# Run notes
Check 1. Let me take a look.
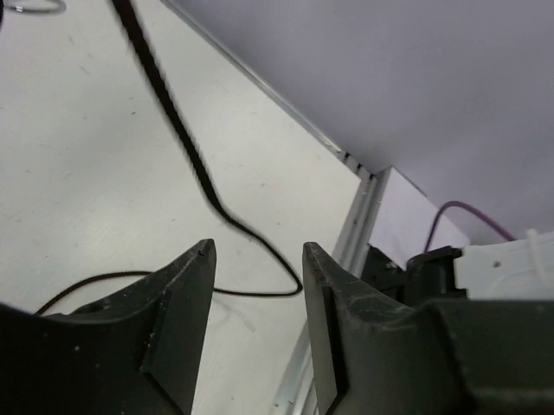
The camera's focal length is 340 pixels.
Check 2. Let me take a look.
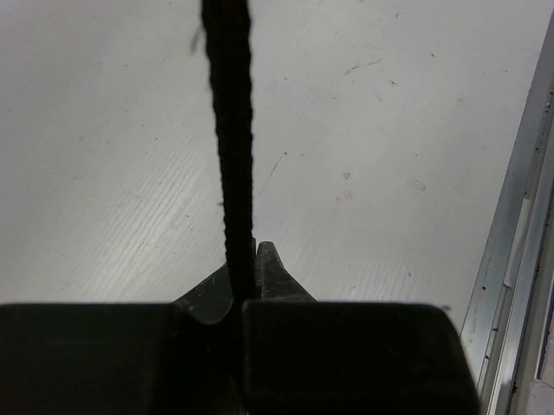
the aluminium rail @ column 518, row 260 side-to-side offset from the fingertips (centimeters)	right 18
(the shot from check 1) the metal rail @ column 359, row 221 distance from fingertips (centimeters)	41
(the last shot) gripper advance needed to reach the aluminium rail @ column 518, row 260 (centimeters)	4
